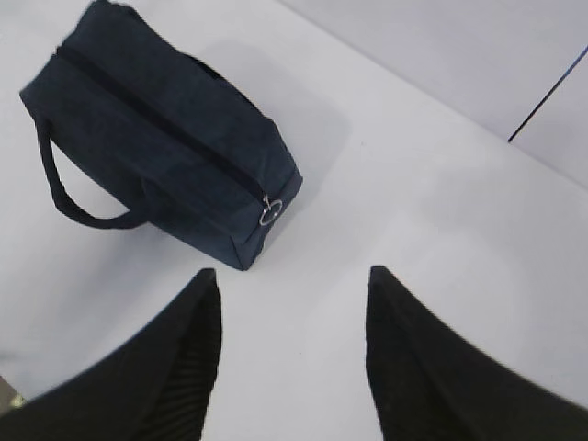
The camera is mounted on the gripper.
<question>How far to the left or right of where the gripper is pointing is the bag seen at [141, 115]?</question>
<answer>0.120 meters to the left</answer>
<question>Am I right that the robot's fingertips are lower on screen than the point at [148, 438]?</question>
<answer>no</answer>
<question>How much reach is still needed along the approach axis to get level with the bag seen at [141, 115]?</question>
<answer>0.277 meters</answer>
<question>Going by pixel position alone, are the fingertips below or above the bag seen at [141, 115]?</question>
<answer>below</answer>
